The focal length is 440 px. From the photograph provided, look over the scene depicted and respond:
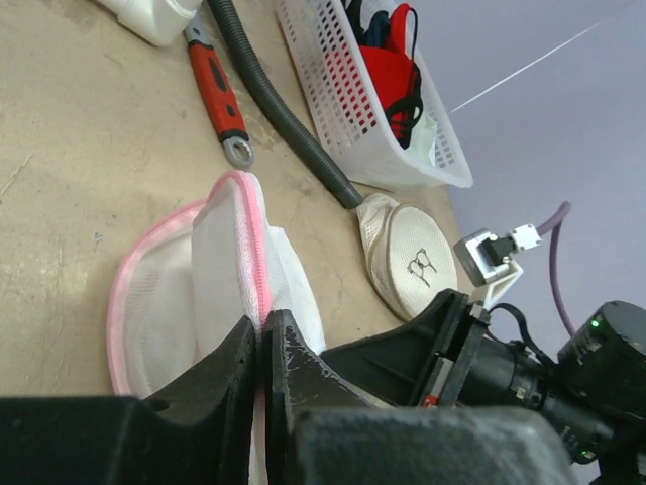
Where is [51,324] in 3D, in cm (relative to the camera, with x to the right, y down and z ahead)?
(-15.1, 4.6, 22.8)

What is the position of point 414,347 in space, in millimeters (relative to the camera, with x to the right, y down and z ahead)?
(70, 81, 341)

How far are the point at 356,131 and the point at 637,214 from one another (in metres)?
0.515

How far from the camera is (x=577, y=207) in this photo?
77.3 cm

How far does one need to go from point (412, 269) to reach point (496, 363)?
0.786 ft

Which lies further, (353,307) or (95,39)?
(353,307)

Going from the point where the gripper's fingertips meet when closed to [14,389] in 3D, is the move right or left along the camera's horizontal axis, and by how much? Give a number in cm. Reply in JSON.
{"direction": "left", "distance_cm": 13.6}

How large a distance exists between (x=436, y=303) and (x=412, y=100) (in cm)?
34.8

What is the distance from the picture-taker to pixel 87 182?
0.279 m

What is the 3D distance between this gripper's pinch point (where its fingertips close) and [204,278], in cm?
3.1

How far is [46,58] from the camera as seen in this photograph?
29.0 cm

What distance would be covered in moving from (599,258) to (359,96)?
1.681ft

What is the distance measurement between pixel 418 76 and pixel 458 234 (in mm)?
362

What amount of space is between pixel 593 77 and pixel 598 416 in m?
0.720

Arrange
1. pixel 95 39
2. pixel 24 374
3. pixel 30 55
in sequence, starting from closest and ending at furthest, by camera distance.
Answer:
pixel 24 374 → pixel 30 55 → pixel 95 39

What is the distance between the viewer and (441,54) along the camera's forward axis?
831mm

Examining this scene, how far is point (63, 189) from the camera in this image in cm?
26.3

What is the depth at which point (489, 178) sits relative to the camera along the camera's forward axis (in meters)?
0.886

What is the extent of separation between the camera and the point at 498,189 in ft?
2.854

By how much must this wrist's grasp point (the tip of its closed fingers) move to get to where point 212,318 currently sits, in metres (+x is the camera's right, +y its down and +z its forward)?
(-0.021, 0.001, 0.007)

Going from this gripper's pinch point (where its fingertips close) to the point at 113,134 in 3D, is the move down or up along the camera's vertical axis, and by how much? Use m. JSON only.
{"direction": "up", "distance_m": 0.106}

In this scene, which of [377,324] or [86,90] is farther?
[377,324]

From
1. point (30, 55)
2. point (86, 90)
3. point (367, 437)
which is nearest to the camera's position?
point (367, 437)

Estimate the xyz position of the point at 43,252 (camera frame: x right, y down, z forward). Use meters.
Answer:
(-0.162, 0.006, 0.239)

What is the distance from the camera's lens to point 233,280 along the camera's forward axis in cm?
14.0

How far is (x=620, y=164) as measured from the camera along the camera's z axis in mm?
750

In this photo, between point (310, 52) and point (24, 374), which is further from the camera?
point (310, 52)
